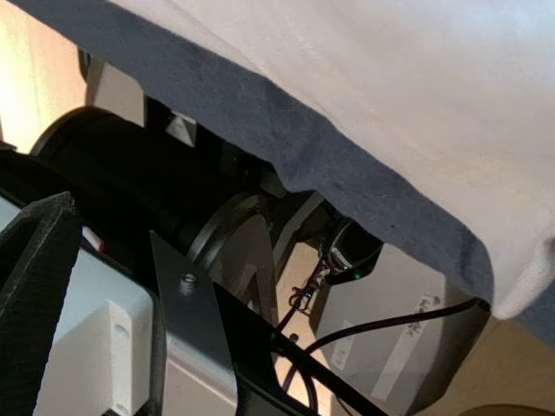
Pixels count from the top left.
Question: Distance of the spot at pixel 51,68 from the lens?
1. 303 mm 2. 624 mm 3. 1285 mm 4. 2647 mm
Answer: 3. 1285 mm

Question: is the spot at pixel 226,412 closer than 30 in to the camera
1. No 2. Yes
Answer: 2. Yes

